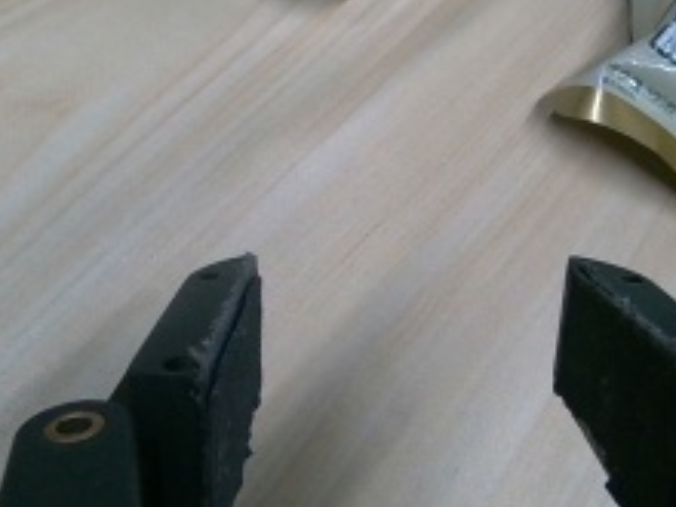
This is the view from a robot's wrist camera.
### Compute the depth of the surface at (370, 115) in camera coordinates. Use cm. No need to be exact. Number only.
18

### How far away from the viewer does the surface at (256, 115) sit? Use cm. No need to be exact. Number only.
17

### How far apart are the surface at (370, 115) and the surface at (450, 265) in real space, point to point? Use cm. No need to be exact. Number only.
5

### If I'm looking through this camera, how far away is the surface at (585, 465)? Use cm. No need to be exact. Number only.
15

### How far from the camera would you say the surface at (293, 450) is? Use cm. No need to be exact. Number only.
14

### The surface at (450, 265) closer than 10 cm to the lens? Write 1 for yes and 0 for no.
0

